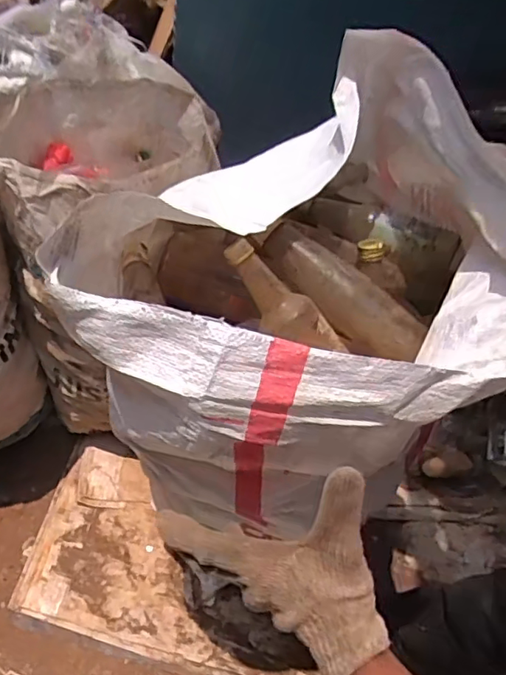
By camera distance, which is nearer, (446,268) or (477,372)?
(477,372)

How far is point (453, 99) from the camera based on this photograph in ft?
1.740

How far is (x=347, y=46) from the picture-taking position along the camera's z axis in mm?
609

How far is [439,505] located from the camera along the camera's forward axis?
1.228 metres

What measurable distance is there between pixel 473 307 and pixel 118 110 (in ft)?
2.256

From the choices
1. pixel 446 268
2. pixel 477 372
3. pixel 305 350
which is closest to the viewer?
pixel 305 350

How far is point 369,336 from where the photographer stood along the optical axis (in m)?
0.591

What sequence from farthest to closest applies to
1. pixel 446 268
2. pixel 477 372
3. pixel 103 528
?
pixel 103 528, pixel 446 268, pixel 477 372

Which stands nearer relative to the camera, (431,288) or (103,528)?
(431,288)

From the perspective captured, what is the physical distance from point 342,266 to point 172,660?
83.2 centimetres

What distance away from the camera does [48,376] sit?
1.076 meters

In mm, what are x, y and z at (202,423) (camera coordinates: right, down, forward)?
(-43, 67, 417)

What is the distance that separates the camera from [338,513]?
380 millimetres

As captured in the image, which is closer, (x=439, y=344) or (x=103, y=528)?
(x=439, y=344)

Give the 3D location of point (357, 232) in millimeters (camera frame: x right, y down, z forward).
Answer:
(119, -128, 709)

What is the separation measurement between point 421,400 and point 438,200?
355mm

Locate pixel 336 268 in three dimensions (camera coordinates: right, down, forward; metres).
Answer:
(0.081, -0.071, 0.608)

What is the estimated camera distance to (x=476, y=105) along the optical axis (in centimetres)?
140.9

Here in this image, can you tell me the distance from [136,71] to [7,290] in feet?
1.782

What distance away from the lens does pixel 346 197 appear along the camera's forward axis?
0.787 m

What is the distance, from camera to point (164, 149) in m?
0.961

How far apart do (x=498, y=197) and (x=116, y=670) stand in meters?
1.003

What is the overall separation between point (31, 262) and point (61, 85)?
12.06 inches
